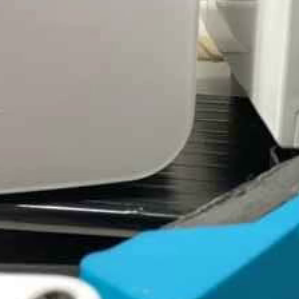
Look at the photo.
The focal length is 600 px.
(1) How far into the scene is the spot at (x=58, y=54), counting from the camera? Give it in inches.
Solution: Roughly 10.3 inches.
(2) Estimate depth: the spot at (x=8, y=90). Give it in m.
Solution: Looks like 0.272 metres.
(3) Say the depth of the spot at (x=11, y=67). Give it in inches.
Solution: 10.5 inches, roughly.
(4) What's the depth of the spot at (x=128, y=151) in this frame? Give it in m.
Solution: Looks like 0.278 metres.
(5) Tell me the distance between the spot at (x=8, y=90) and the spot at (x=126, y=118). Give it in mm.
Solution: That's roughly 51 millimetres.
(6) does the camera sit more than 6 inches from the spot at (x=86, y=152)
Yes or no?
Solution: Yes.
